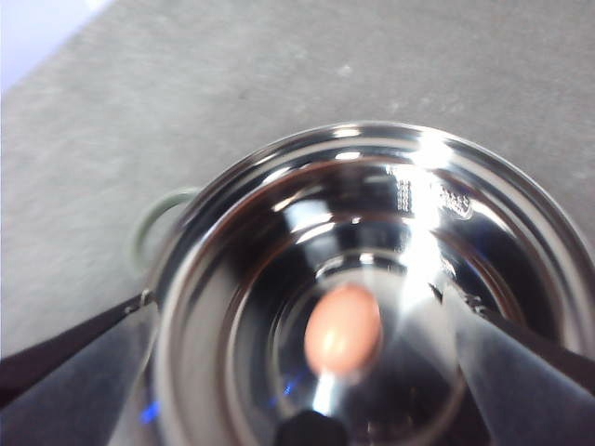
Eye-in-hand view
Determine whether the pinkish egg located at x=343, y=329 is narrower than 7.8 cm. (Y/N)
Y

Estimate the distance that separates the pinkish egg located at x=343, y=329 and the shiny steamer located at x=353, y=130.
11.8 cm

